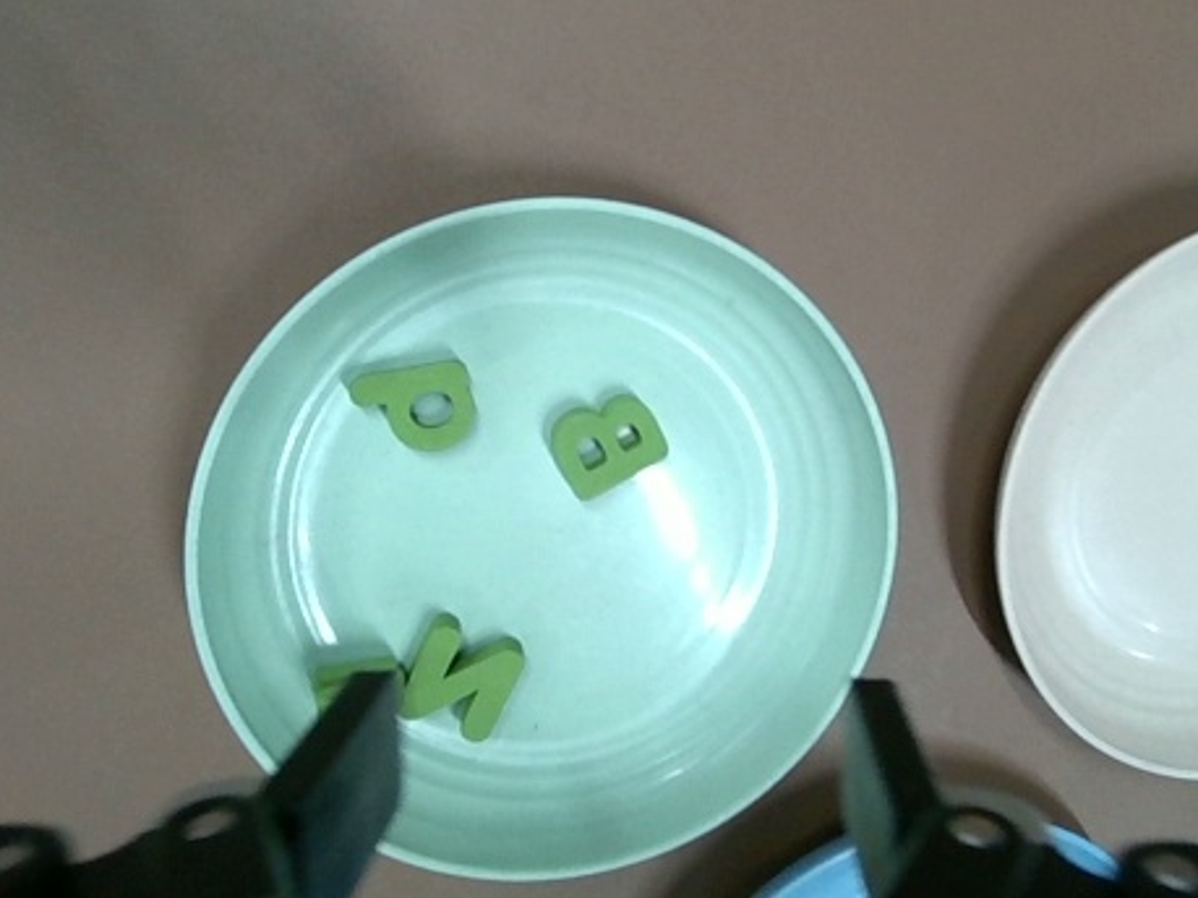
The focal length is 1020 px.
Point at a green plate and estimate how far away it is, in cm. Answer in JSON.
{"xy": [807, 405], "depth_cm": 30.0}
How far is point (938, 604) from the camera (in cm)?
33.9
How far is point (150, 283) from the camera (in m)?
0.269
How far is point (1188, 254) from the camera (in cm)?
31.6
